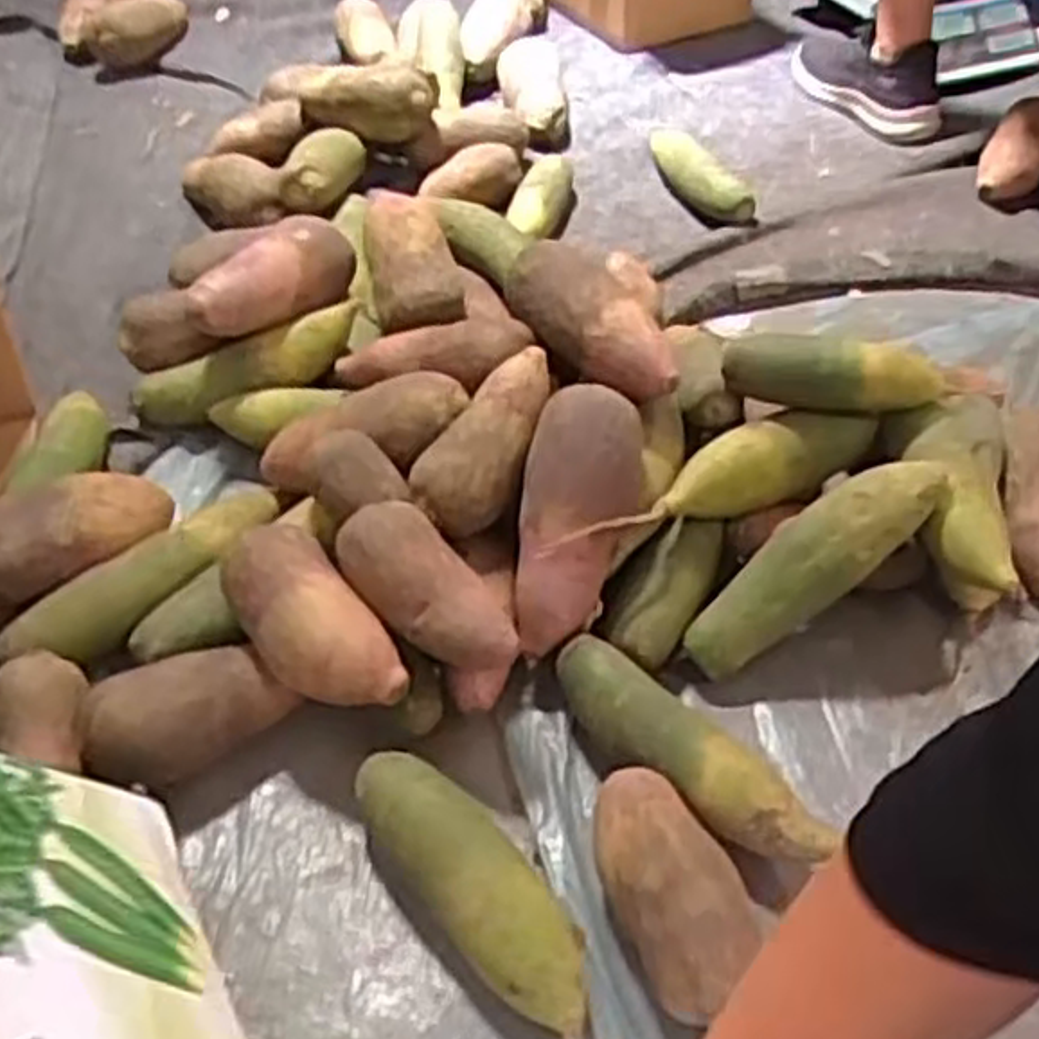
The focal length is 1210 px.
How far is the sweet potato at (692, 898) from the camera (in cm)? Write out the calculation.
Opposite edges: (597, 790), (733, 989)
True size ~ 13.6 cm
Size in pixels = sqrt((733 - 597)**2 + (989 - 790)**2) = 241 px
Distance = focal length * true size / size in pixels = 1210 * 13.6 / 241 = 68.3 cm
